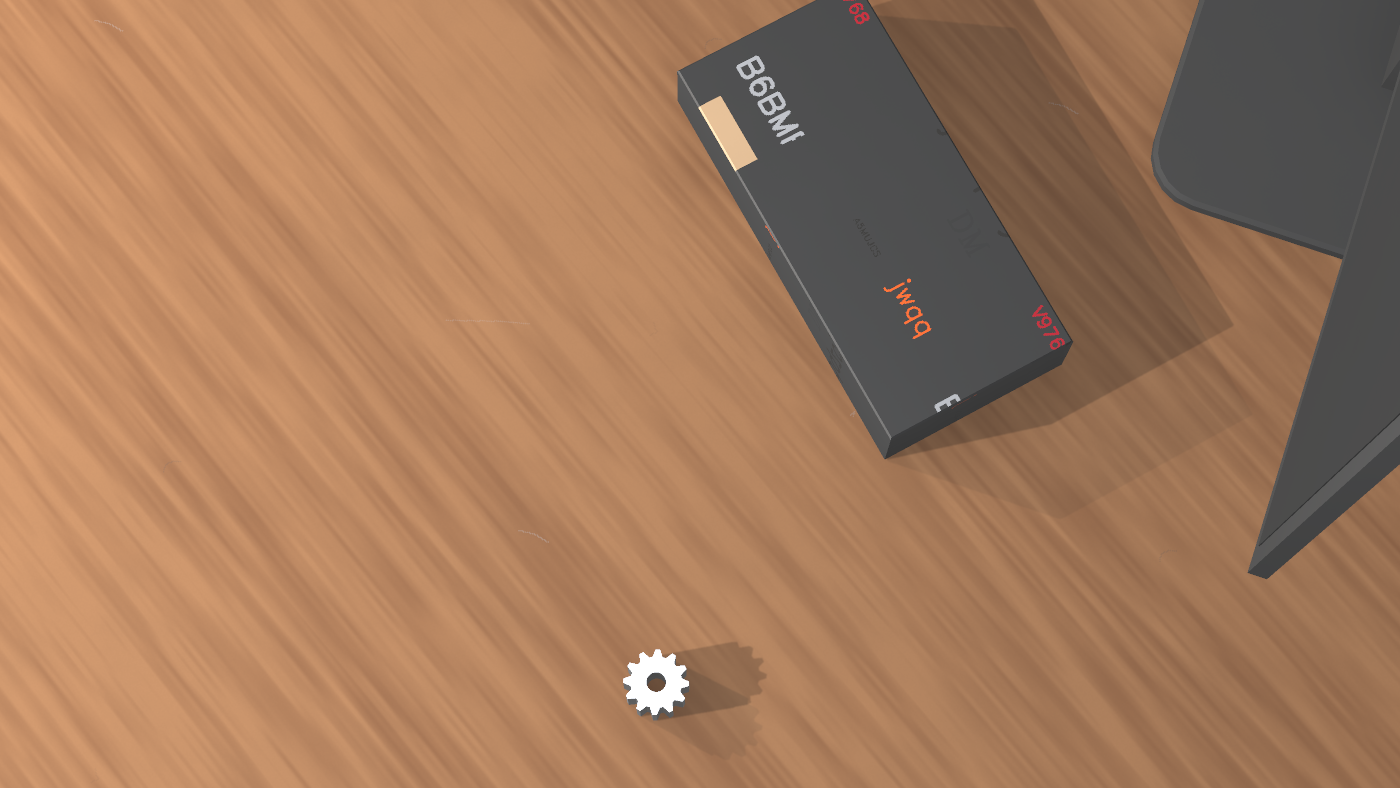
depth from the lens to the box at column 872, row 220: 119.4 centimetres
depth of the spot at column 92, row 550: 119.9 centimetres
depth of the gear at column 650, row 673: 116.6 centimetres
